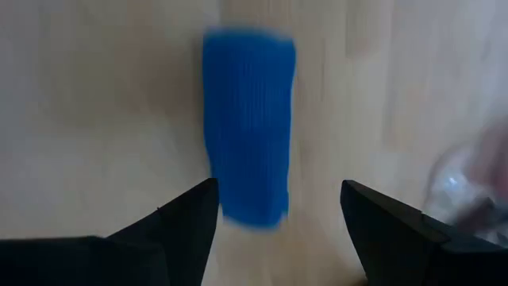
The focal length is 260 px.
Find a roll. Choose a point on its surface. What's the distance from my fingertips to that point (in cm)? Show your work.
Where the fingertips would meet: pixel (281, 188), depth ≈ 10.9 cm
Roll: pixel (248, 126), depth ≈ 13.5 cm
Forward = object depth - fingertip depth = 13.5 - 10.9 = 2.6 cm
Right of the fingertips ≈ -1.5 cm
Down from the fingertips ≈ -2.8 cm
Distance = √(forward² + right² + down²) = √(2.6² + (-1.5)² + (-2.8)²) = 4.1 cm
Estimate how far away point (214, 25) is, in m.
0.14
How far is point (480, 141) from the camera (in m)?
0.31
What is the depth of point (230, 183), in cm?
14.9
